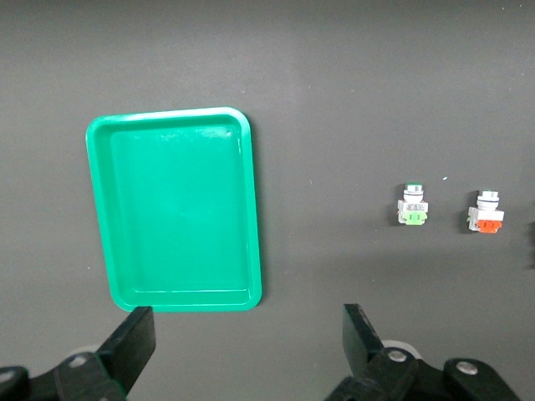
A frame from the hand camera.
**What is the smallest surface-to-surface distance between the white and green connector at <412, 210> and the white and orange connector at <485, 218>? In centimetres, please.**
7

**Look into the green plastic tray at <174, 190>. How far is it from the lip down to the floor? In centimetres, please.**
3

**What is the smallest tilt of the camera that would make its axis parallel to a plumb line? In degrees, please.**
12

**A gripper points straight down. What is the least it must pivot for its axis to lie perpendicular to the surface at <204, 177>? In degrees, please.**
0

